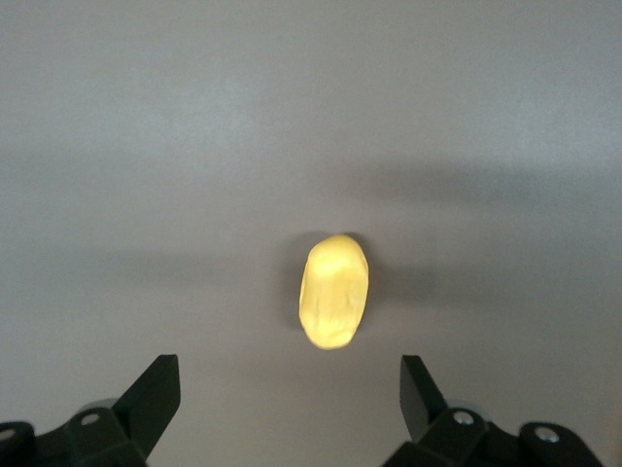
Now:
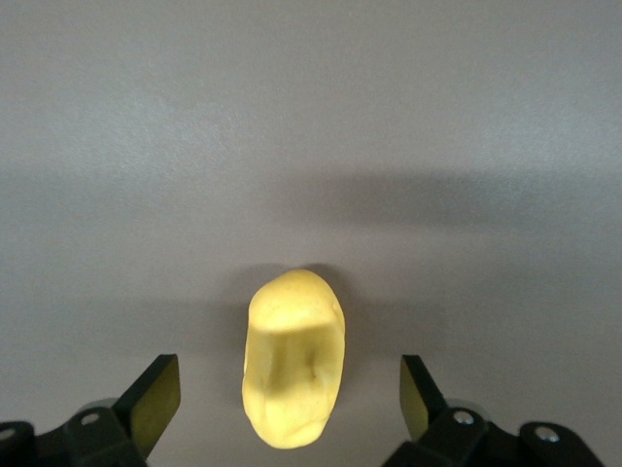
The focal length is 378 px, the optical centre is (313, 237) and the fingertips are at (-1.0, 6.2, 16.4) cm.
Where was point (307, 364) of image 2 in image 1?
[347, 294]
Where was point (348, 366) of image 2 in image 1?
[370, 302]
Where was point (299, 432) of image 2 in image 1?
[337, 336]
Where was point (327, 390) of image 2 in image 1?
[355, 311]
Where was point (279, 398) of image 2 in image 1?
[325, 314]
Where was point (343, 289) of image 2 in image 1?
[370, 250]
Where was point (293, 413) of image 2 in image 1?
[334, 323]
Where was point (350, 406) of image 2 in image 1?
[369, 333]
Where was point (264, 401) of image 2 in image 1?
[315, 315]
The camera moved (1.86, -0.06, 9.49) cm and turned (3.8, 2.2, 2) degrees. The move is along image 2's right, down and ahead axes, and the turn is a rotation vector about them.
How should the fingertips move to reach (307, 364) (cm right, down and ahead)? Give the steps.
In image 1: (347, 294)
Lens distortion: small
With the camera's turn undone = (347, 294) rotated by (-3.8, -2.2, -2) degrees = (335, 319)
Parallax in y = 319 - 364 = -45 px
Pixels from centre = 319 - 237 = 82 px
Depth = (focal length * move down - pixels from centre * move ahead) / parallax = (378 * (-0.06) - 82 * 9.49) / (-45) = (-22.68 - 778.18) / (-45) = -800.86 / (-45) = 17.8 cm
Right of the camera = (x - centre x) * depth / focal length = (307 - 313) * 17.8 / 378 = -0.3 cm
Down from the camera = (y - centre y) * depth / focal length = (364 - 237) * 17.8 / 378 = 6.0 cm
From the fingertips = (right, down, depth) - fingertips = (-0.3, 6.0, 17.8) - (-1.0, 6.2, 16.4) = (0.7, -0.2, 1.4) cm
Would closing now pinch that exact spot? maybe
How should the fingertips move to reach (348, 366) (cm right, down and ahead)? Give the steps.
In image 1: (370, 302)
Lens distortion: small
With the camera's turn undone = (370, 302) rotated by (-3.8, -2.2, -2) degrees = (359, 326)
Parallax in y = 326 - 366 = -40 px
Pixels from centre = 326 - 237 = 89 px
Depth = (focal length * move down - pixels from centre * move ahead) / parallax = (378 * (-0.06) - 89 * 9.49) / (-40) = (-22.68 - 844.61) / (-40) = -867.29 / (-40) = 21.7 cm
Right of the camera = (x - centre x) * depth / focal length = (348 - 313) * 21.7 / 378 = 2.0 cm
Down from the camera = (y - centre y) * depth / focal length = (366 - 237) * 21.7 / 378 = 7.4 cm
From the fingertips = (right, down, depth) - fingertips = (2.0, 7.4, 21.7) - (-1.0, 6.2, 16.4) = (3.0, 1.2, 5.3) cm
Would closing now pinch that exact spot? no
